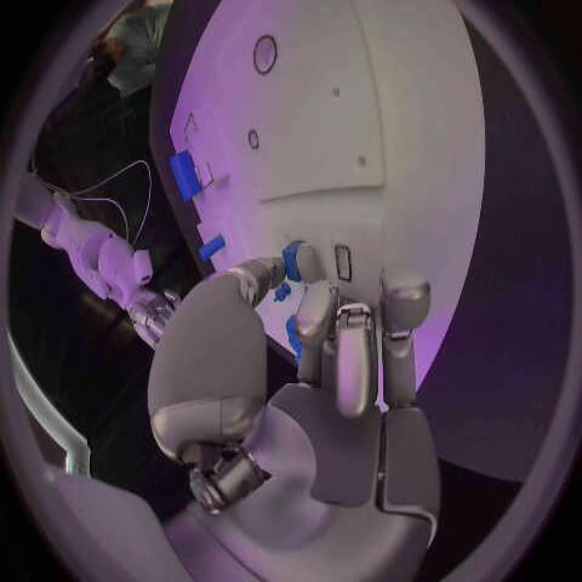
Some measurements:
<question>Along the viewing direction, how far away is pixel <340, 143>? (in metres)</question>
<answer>0.072 metres</answer>
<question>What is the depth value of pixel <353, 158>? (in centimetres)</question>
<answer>7.2 centimetres</answer>
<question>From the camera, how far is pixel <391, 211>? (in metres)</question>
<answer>0.078 metres</answer>
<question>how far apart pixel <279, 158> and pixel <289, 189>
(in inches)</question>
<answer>0.8 inches</answer>
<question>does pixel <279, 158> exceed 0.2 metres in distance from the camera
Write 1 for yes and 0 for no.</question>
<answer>0</answer>
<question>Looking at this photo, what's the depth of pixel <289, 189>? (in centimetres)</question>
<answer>11.1 centimetres</answer>
